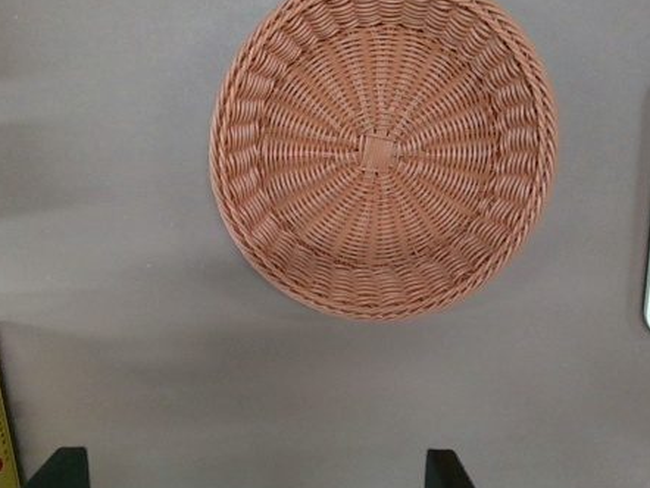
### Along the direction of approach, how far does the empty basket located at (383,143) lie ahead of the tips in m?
Something like 0.380 m.

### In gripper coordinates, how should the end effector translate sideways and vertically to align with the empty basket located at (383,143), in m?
You'd move 0.086 m right and 0.111 m up.

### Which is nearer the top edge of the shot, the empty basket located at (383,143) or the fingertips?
The empty basket located at (383,143) is closer to the top edge than the fingertips.

